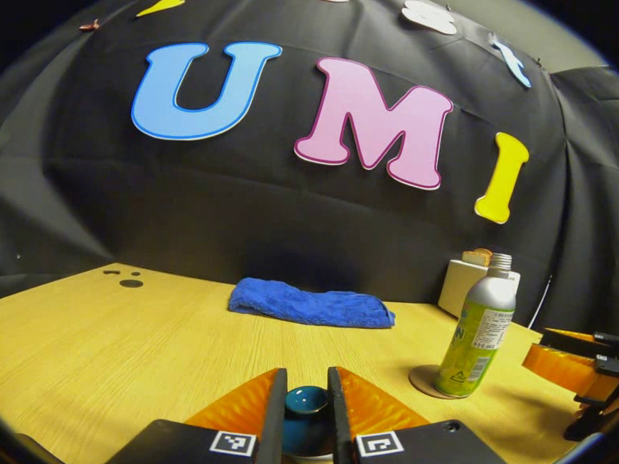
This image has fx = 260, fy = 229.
**Question:** Depth estimate for point [99, 223], please.
**Answer:** about 491 millimeters

**Question:** What's the as-the-crow-flies distance from point [134, 219] to point [210, 142]?
**Answer:** about 274 millimeters

**Question:** I want to know how far point [353, 311] is from the camera.
**Answer:** about 480 millimeters

**Question:** Distance of point [134, 219] from the lens?
**Answer:** about 510 millimeters

**Question:** Is distance camera to point [131, 264] smaller than 300 millimeters?
**Answer:** no

**Question:** Distance of point [291, 396] from camera < 210 millimeters?
**Answer:** yes

**Question:** Guess how far point [210, 142] is from the lens.
**Answer:** about 494 millimeters

**Question:** Report the depth value at point [163, 283].
**Answer:** about 516 millimeters

